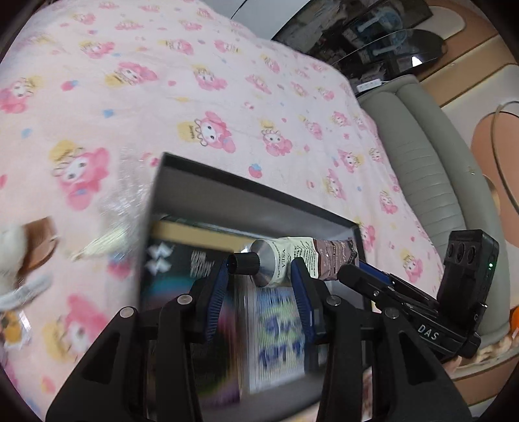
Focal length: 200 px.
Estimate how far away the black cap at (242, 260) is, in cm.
12.2
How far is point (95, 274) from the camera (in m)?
0.145
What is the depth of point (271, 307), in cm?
22.2
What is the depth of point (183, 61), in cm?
32.6
